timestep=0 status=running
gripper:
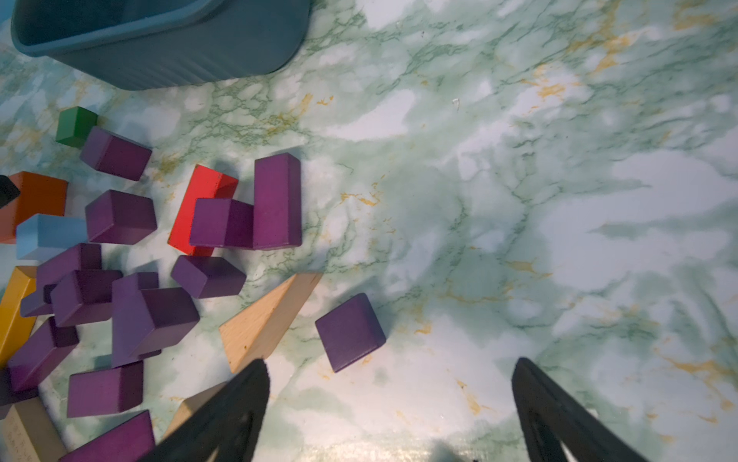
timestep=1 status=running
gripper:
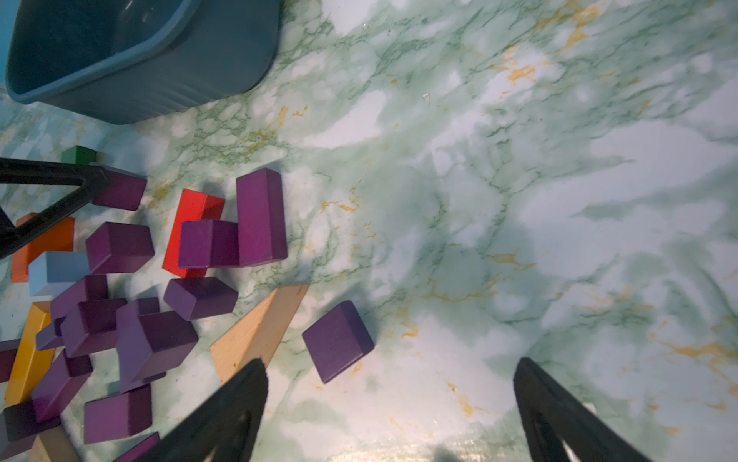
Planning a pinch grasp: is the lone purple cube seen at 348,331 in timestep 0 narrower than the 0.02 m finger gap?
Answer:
Nope.
